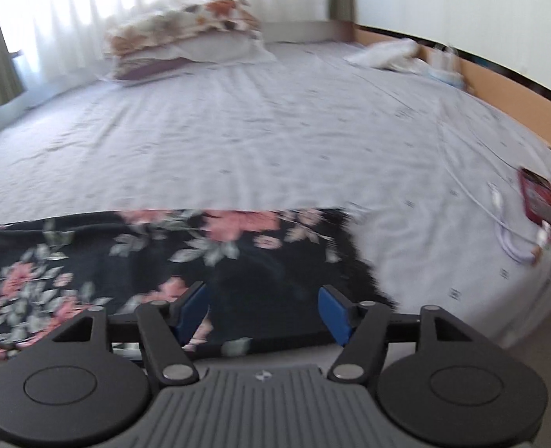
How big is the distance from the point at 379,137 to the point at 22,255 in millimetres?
668

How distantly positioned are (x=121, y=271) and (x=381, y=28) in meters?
1.542

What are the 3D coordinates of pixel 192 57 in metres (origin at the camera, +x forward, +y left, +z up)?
(1.109, 0.363, 0.738)

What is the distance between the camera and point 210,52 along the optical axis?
3.662 ft

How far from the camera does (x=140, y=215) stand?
376mm

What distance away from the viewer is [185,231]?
1.145ft

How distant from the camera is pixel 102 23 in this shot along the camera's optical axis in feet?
3.908

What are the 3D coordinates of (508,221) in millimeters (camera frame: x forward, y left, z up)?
(322, -338, 1)

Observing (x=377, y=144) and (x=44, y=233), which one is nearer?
(x=44, y=233)

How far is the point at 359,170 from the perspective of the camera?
447 mm

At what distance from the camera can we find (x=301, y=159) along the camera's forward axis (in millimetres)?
488

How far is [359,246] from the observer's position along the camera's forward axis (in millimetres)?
329

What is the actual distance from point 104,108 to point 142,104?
0.191 metres

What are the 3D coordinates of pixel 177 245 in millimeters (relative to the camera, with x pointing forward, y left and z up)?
(337, 117, -26)

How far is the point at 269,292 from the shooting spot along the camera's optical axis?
289 mm

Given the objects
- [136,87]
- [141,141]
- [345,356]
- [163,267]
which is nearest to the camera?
[345,356]

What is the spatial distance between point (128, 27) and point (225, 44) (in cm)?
46.0

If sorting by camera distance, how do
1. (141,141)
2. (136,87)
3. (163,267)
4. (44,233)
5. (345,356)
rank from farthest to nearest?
(136,87) → (141,141) → (44,233) → (163,267) → (345,356)

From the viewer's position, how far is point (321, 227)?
1.096 feet

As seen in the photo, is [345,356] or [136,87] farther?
[136,87]

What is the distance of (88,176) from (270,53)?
1038mm

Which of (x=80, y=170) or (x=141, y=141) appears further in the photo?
(x=141, y=141)

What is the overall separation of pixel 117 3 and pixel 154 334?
190.5 cm
